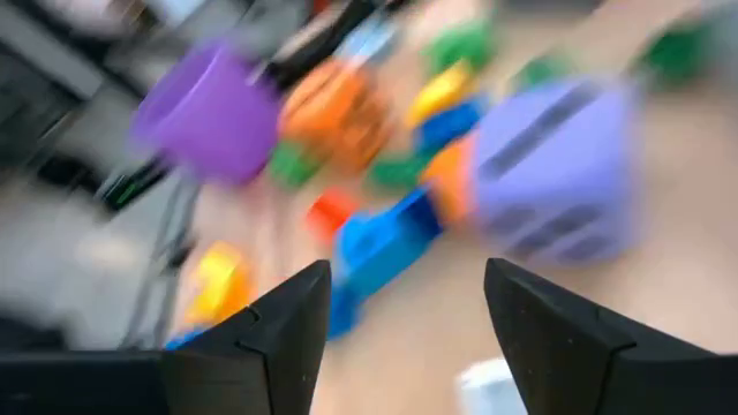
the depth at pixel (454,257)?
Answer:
27.8 cm
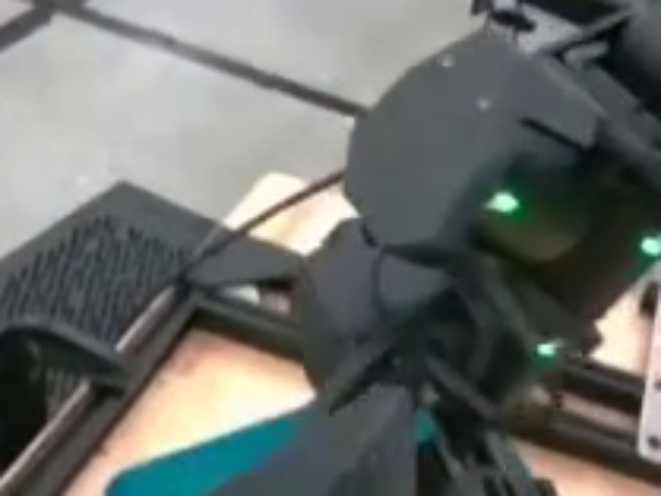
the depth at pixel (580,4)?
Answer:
89.7 cm
